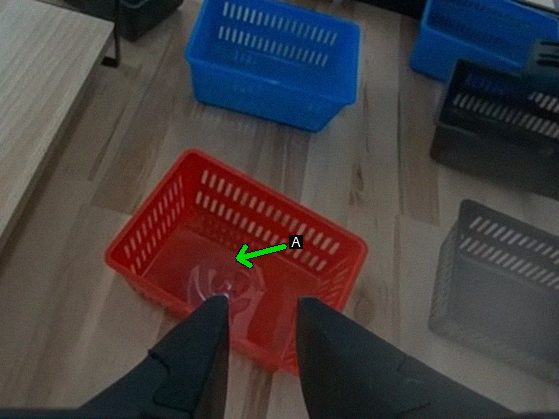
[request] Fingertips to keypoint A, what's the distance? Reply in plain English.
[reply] Measured from the fingertips, keypoint A is 26.5 centimetres away.
